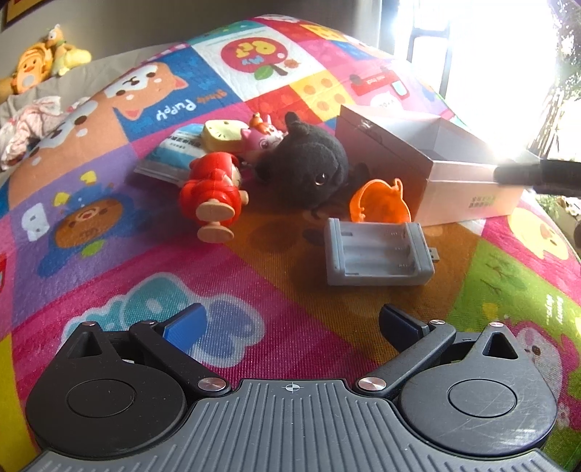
Question: quick q: the spot at pixel 473,232 farther from cam than the spot at pixel 158,241?
Answer: Yep.

Question: Seen from the camera, which is farther off, the spot at pixel 196,88 or the spot at pixel 404,451?
Answer: spot at pixel 196,88

Question: For this image, determine the depth of the spot at pixel 303,383. In millimeters, please. Number only.
Answer: 63

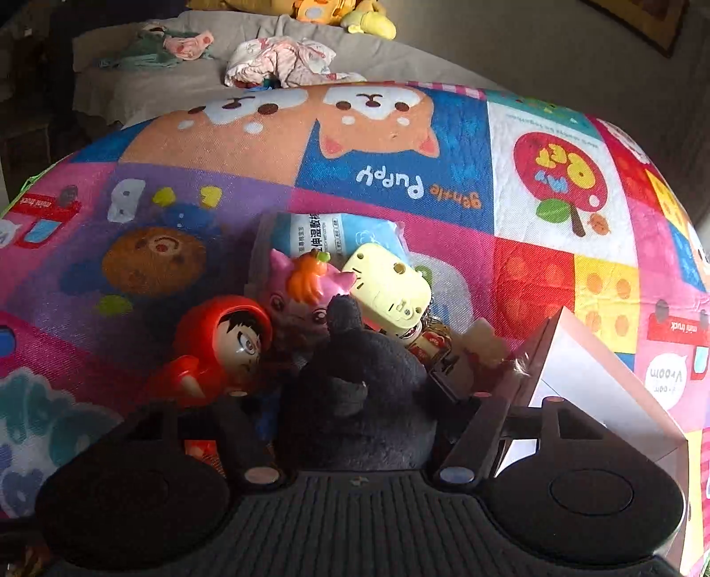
Question: quick q: the spot at pixel 352,520 farther from cam than the spot at pixel 338,115?
Answer: Nope.

Question: Seen from the camera, which is farther off, the spot at pixel 407,322 or the spot at pixel 579,251?
Answer: spot at pixel 579,251

Question: For this image, determine the depth of the spot at pixel 292,392. In millimeters, please. Number only.
Answer: 107

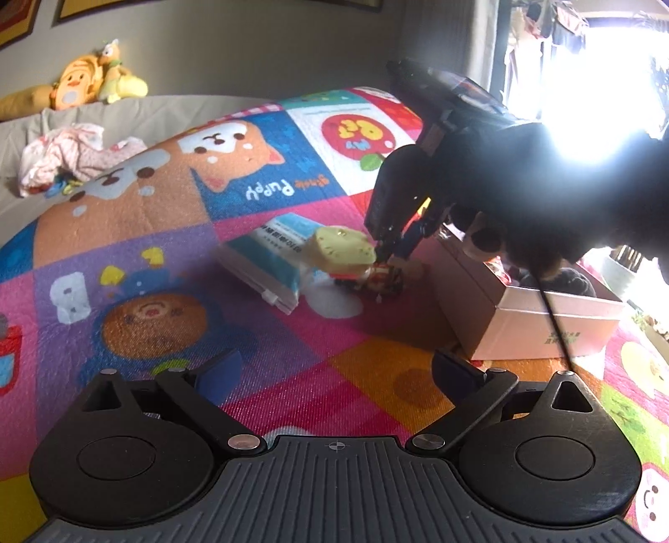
Question: quick q: the spot at pixel 252,63 farther from cam than the spot at pixel 386,129?
Answer: Yep.

Question: Seen from the camera, which is farther off, the spot at pixel 475,122 or the spot at pixel 66,255?
Answer: spot at pixel 66,255

Question: For this image, determine the depth of the spot at pixel 481,169. In millimeters, please. Number only.
Answer: 151

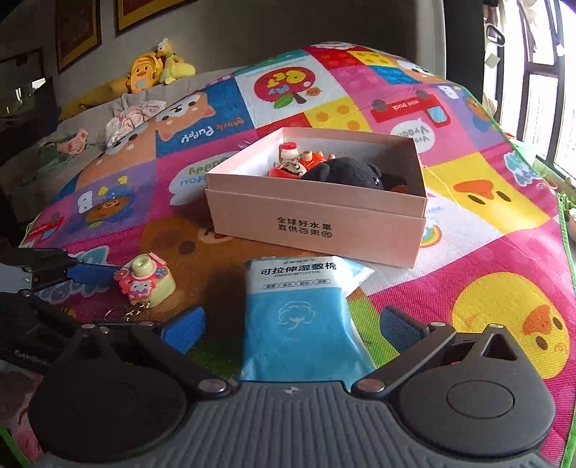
Question: quick q: the spot at pixel 347,85 farther from cam than the spot at pixel 190,322?
Answer: Yep.

Question: Seen from the camera, which is farther off, the spot at pixel 330,108 or the spot at pixel 192,292?
Answer: spot at pixel 330,108

Question: For this image, determine the depth of the spot at pixel 198,241. In millimeters, please. Number only.
Answer: 269

